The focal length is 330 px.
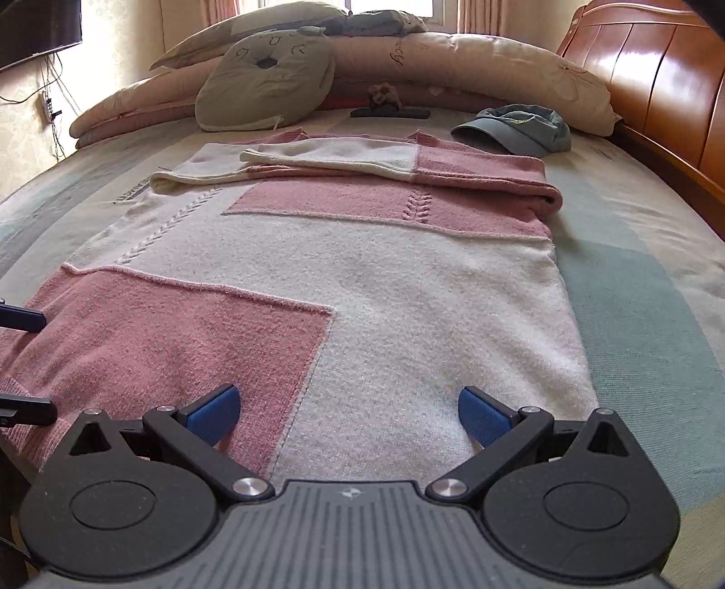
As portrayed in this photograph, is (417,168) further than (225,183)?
No

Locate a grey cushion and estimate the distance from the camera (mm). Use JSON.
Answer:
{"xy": [268, 86], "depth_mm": 555}

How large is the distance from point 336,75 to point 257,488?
2.865 feet

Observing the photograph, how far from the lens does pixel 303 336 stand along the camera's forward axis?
6.95 inches

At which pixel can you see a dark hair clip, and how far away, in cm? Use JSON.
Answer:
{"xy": [390, 109], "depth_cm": 61.6}

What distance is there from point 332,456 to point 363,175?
0.291 m

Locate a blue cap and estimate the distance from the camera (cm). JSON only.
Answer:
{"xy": [517, 129], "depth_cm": 44.8}

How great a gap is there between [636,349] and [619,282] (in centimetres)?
7.5

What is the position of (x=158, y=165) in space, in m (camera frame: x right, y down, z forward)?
(-0.331, -0.252, 0.477)

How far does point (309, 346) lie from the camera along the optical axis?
0.562ft

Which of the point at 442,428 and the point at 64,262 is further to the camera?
the point at 64,262

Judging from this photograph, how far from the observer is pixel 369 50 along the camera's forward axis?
0.628 meters

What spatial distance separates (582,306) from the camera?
0.186 m

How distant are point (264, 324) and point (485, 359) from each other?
11.9cm

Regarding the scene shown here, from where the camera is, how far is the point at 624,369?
14.6 centimetres

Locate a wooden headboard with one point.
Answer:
(657, 91)

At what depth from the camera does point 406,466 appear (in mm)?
124

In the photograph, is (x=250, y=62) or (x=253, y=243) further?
(x=250, y=62)

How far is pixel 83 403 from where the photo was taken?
146 mm

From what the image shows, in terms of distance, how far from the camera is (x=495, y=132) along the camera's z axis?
0.431 metres

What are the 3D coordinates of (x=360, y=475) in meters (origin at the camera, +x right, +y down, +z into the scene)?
(0.004, 0.064, 0.122)
